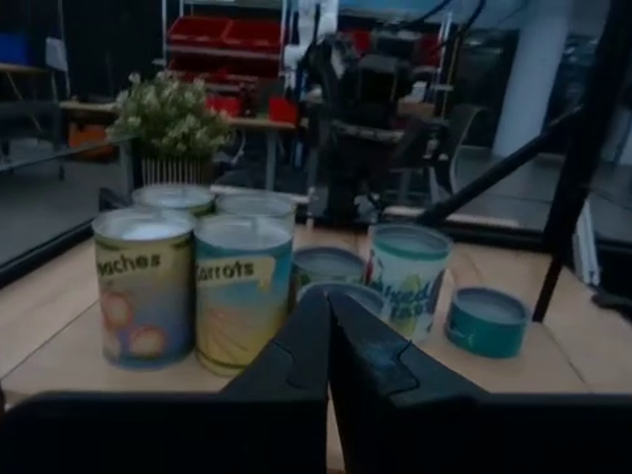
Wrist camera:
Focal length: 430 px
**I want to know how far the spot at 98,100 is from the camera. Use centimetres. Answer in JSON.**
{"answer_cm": 353.0}

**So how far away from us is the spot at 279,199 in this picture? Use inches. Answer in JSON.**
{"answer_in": 15.1}

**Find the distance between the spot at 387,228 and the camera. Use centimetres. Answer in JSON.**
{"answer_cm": 38.6}

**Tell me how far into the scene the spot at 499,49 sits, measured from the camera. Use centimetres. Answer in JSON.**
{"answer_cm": 400.9}

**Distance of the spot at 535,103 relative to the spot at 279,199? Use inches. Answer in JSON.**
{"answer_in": 172.0}

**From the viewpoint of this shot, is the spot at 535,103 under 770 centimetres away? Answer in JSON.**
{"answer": true}

